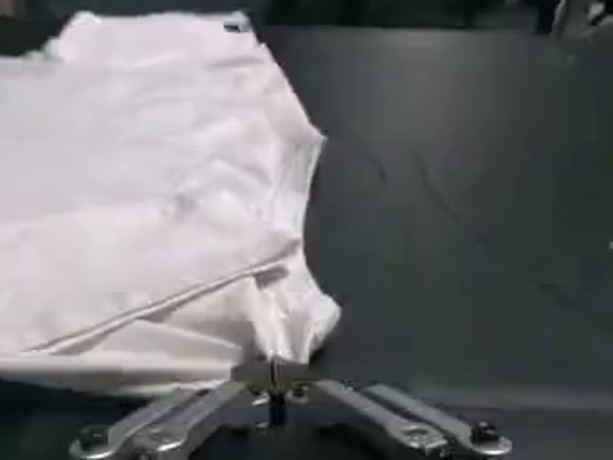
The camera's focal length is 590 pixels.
### Give me the direct distance from the white T-shirt at (22, 195) to the spot at (592, 305).
~297 mm

### What's the spatial distance between the spot at (267, 85) and the spot at (464, 331)?
~258 mm

### Estimate depth: the white T-shirt at (22, 195).
~315 mm

